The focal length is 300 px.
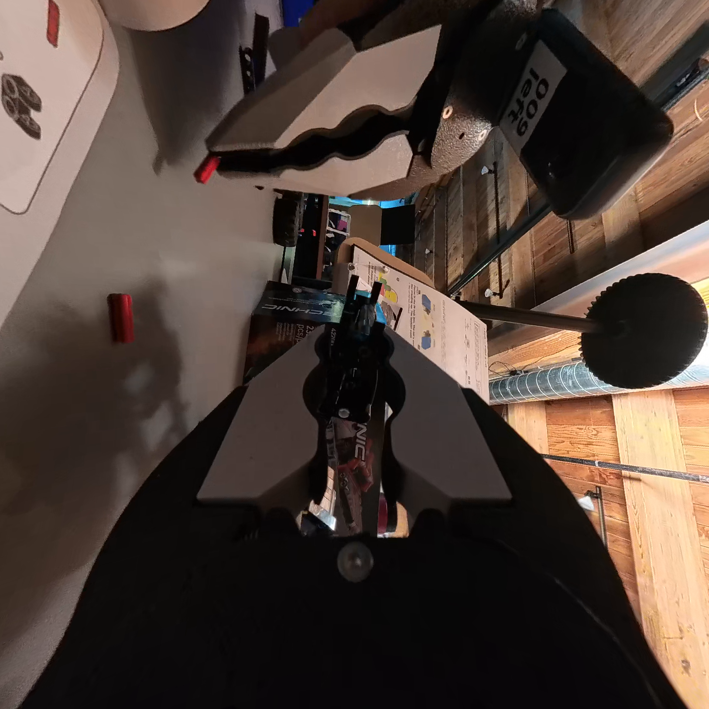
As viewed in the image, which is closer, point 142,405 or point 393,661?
point 393,661

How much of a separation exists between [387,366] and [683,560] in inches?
123.60

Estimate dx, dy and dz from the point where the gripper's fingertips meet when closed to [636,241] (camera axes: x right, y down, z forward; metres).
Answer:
(2.404, -0.952, 2.387)

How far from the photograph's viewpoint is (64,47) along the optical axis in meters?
0.060

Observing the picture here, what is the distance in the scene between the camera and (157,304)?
0.118m

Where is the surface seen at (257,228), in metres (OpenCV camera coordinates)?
(-0.091, -0.119, 0.279)

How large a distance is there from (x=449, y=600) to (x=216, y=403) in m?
0.199

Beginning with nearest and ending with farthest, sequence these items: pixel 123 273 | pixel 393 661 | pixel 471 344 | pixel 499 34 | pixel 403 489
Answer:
pixel 393 661
pixel 403 489
pixel 123 273
pixel 499 34
pixel 471 344

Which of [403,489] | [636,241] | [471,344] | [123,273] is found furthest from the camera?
[636,241]

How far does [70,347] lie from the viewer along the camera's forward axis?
0.256 ft

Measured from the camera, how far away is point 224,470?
0.068 metres

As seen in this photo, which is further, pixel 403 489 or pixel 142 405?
pixel 142 405

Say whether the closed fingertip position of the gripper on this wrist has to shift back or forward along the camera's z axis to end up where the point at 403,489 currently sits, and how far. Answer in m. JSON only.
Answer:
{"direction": "back", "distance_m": 0.081}

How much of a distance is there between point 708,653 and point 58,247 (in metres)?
3.405

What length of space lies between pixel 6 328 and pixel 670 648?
325.4 cm

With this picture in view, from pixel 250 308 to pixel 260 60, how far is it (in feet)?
0.598

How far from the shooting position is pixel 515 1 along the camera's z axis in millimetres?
123

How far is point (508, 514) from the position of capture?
6.0cm

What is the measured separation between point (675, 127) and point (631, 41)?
3.982ft

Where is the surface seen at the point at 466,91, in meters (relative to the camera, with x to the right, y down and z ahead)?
(0.054, -0.128, 0.144)

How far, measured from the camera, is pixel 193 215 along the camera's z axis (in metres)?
0.141

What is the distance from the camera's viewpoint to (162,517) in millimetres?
59

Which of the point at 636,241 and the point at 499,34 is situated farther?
the point at 636,241

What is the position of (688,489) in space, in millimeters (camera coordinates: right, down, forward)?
(2300, 926, 2046)

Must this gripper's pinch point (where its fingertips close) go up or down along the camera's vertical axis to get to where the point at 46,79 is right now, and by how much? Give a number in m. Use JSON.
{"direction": "up", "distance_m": 0.039}

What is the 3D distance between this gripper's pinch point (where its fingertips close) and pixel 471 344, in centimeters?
56.8

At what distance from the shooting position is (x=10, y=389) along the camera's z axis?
6.3cm
